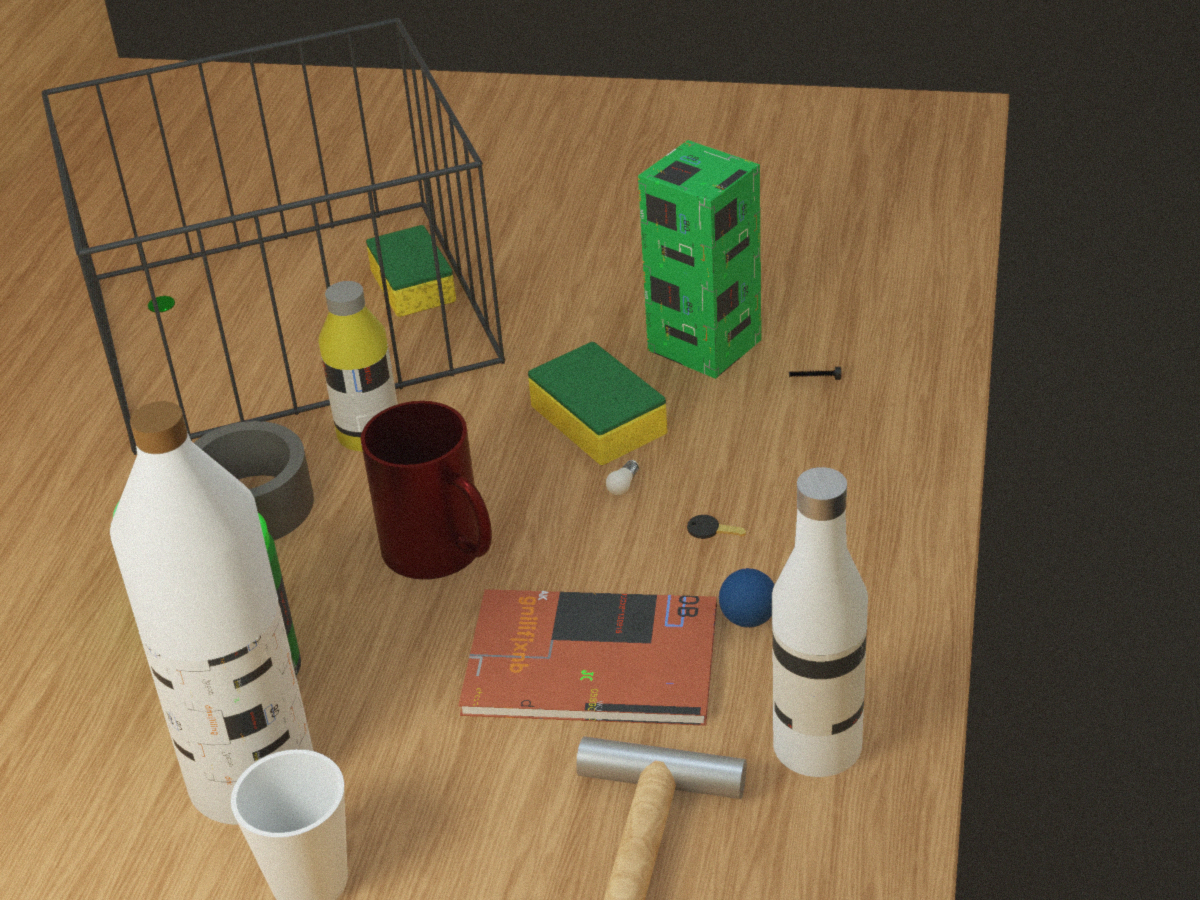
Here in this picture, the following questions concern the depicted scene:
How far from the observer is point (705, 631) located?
134.7cm

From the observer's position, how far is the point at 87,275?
4.767 feet

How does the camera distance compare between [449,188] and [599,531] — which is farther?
[449,188]

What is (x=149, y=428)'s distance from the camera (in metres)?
1.079

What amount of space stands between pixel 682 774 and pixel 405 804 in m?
0.187

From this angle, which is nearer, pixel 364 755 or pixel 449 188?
pixel 364 755

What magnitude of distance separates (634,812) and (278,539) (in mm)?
414

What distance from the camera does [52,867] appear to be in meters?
1.230

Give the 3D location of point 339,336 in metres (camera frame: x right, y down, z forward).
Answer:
(-0.206, -0.090, 1.485)

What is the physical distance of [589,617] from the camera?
1.366m

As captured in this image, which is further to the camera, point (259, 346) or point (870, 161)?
point (870, 161)

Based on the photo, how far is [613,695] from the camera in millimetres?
1304

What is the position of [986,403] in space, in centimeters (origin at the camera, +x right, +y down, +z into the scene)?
(31.9, -3.8, 154.9)

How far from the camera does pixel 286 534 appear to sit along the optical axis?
1.474 m

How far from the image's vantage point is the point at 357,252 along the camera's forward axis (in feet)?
5.859

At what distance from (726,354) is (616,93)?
0.509 meters

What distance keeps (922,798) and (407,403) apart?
480 mm

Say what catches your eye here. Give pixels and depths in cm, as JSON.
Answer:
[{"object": "bottle", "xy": [354, 362], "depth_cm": 149.2}]
